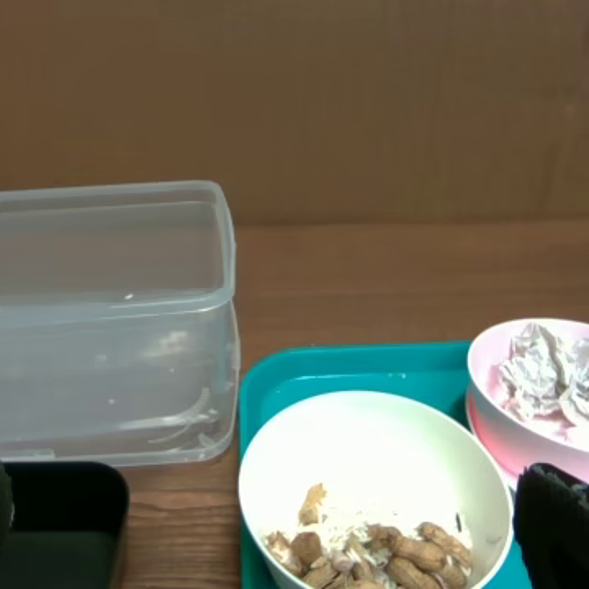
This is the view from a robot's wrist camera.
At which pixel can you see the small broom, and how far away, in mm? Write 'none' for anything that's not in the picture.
none
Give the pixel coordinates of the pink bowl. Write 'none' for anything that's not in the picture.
column 583, row 408
